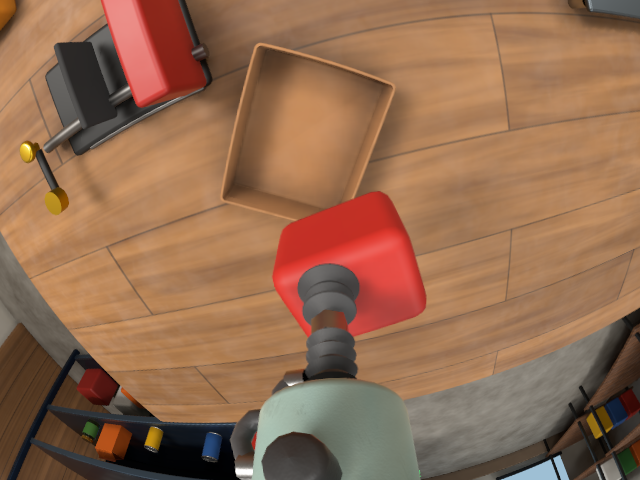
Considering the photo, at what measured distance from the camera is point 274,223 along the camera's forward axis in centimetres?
37.6

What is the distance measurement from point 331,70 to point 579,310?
0.63 m

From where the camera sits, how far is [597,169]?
0.33 metres

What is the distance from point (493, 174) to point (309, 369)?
1.160 feet

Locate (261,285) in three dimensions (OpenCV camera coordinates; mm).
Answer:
(-81, 63, 425)

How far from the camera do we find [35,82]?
0.855 ft

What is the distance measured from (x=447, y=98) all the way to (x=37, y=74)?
0.52m

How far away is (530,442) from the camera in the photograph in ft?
9.94

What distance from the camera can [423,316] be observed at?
459mm

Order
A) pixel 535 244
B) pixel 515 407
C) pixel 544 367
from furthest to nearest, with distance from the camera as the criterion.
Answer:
1. pixel 515 407
2. pixel 544 367
3. pixel 535 244

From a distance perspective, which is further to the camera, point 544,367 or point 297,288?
point 544,367

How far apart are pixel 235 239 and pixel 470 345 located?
441 mm

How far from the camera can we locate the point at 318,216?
150 mm

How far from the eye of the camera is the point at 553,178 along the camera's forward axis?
13.33 inches

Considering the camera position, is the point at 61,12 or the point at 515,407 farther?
the point at 515,407

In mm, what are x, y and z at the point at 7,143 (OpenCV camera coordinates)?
(-488, -151, 298)

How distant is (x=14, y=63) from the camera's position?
239 mm

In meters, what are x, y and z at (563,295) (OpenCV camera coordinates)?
(0.447, 0.102, 0.449)

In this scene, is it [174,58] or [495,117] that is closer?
[174,58]

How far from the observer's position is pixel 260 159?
0.33 m

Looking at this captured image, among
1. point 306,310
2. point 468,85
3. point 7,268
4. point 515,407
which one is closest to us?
point 306,310

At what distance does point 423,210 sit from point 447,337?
252mm

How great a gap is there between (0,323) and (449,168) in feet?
10.56
